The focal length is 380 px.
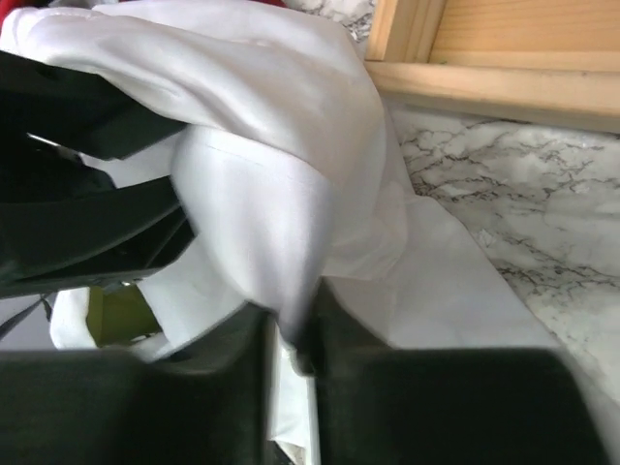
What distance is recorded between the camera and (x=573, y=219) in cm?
20.0

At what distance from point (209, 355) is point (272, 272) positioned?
3.9 centimetres

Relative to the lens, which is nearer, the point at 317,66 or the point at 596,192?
the point at 317,66

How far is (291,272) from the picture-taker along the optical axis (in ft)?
0.355

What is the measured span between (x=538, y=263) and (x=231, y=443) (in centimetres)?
20.9

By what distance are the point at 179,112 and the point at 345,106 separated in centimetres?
6.8

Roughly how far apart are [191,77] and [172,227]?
0.236 feet

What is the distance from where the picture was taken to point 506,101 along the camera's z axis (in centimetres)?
17.4

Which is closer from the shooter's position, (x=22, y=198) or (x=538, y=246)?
(x=22, y=198)

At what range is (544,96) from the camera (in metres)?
0.162

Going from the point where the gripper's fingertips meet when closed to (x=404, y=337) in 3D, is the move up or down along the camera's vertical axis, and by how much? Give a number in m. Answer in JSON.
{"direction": "down", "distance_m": 0.047}

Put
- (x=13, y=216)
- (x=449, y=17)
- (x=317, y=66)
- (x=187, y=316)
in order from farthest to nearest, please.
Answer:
(x=187, y=316) → (x=449, y=17) → (x=317, y=66) → (x=13, y=216)

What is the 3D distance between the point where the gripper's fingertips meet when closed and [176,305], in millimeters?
176

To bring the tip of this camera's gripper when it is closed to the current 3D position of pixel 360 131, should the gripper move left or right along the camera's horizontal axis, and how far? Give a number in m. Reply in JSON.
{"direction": "right", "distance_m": 0.028}

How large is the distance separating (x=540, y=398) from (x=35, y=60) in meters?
0.195

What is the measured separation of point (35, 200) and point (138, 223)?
0.119 ft

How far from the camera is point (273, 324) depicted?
102 mm

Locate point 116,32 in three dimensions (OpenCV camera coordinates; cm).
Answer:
(-7.5, -7.7, 14.4)

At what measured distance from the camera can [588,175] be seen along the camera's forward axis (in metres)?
0.194

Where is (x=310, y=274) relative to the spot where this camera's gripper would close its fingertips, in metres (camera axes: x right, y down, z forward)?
(0.006, -0.007, -0.040)

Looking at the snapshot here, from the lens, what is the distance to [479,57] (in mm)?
228

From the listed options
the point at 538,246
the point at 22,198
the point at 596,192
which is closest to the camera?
the point at 22,198

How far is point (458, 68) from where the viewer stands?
0.190 m

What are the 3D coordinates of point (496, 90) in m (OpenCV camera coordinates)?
(0.086, -0.067, 0.176)

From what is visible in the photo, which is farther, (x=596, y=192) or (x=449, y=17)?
(x=449, y=17)

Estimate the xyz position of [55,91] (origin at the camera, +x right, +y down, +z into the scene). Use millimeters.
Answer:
(-93, -52, 137)

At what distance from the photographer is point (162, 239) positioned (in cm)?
17.6
